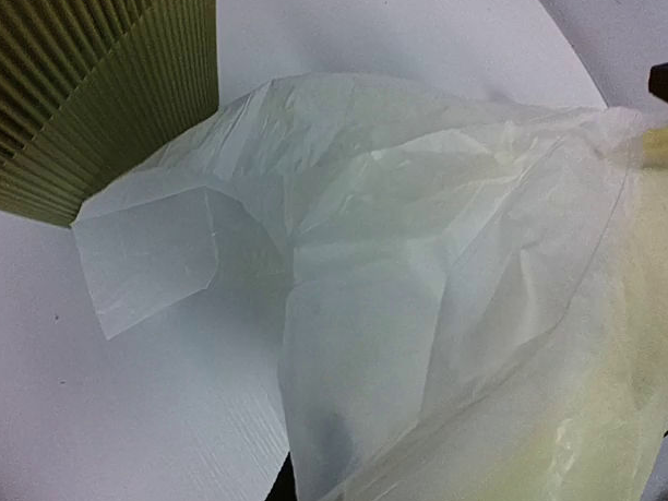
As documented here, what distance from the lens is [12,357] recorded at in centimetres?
25.8

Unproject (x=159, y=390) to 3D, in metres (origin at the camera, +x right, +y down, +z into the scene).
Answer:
(-0.151, 0.123, 0.285)

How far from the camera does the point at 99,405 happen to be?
271mm

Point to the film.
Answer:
(426, 257)

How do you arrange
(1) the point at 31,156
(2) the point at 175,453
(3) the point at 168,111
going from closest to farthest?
(1) the point at 31,156, (3) the point at 168,111, (2) the point at 175,453

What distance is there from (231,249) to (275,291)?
53 millimetres

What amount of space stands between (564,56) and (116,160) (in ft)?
1.955

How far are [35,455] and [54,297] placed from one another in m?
0.169

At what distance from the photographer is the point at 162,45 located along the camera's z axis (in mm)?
158

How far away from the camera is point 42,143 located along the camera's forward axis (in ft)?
0.390

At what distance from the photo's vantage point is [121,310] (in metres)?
0.289

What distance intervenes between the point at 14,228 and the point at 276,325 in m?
0.285

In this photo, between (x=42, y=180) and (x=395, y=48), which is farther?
(x=395, y=48)

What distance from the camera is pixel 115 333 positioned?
28.5cm

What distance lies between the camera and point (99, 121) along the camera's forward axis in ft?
0.489

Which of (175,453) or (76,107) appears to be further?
(175,453)

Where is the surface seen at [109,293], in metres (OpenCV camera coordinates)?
(-0.200, 0.039, 0.289)

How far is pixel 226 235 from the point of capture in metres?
0.315
